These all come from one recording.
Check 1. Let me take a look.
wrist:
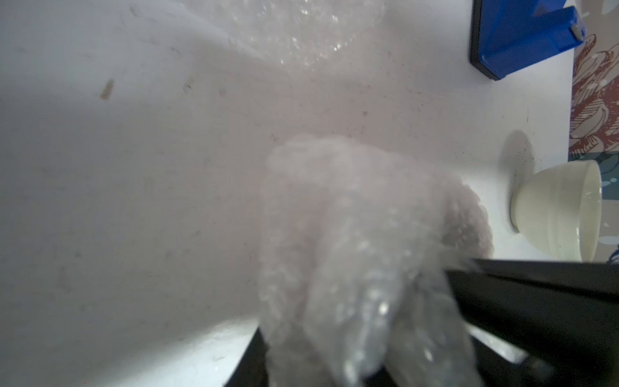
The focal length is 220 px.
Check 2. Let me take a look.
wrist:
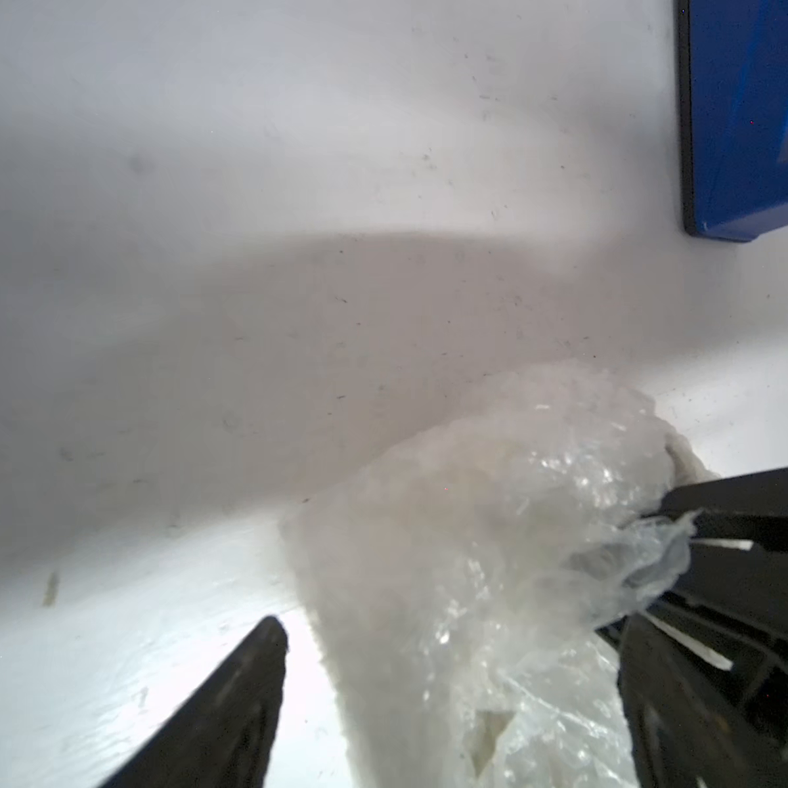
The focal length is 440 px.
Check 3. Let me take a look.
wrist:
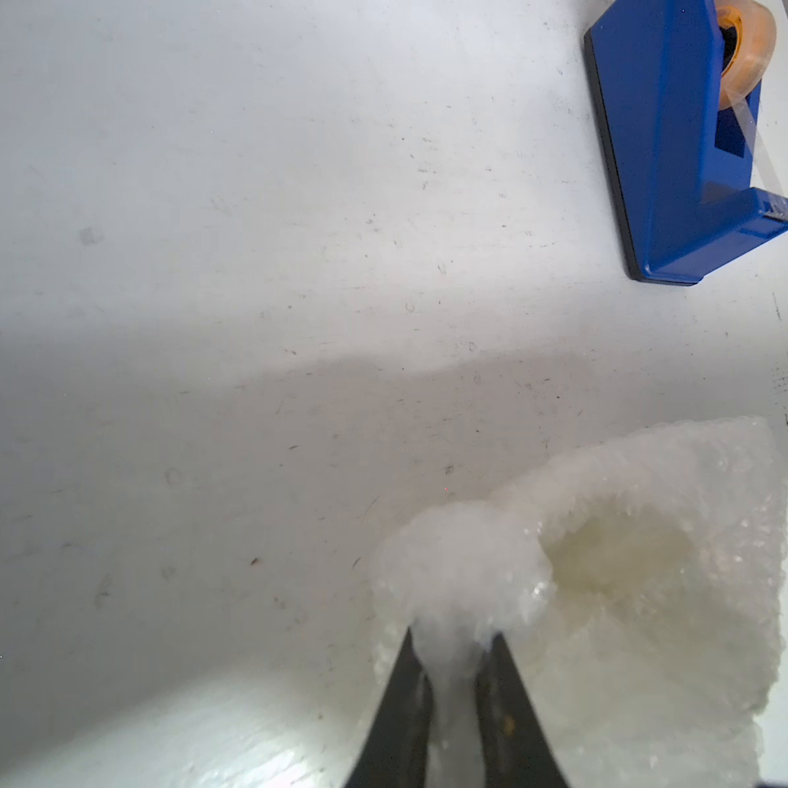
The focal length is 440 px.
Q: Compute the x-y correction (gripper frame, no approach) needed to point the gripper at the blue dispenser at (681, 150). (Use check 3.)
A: 11.8 centimetres to the right; 8.7 centimetres up
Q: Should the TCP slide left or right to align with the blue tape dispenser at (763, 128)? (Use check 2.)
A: Right
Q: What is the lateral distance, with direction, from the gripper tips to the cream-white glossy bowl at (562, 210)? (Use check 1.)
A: 27.1 centimetres to the right
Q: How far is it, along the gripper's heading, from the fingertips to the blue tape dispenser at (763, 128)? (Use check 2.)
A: 17.1 centimetres
